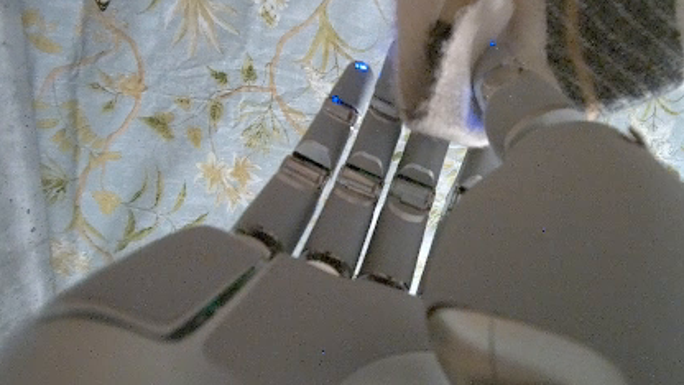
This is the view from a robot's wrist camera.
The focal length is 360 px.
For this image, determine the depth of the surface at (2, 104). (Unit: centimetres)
68.2 cm.
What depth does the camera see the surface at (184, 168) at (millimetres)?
716 mm.
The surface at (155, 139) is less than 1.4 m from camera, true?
Yep.
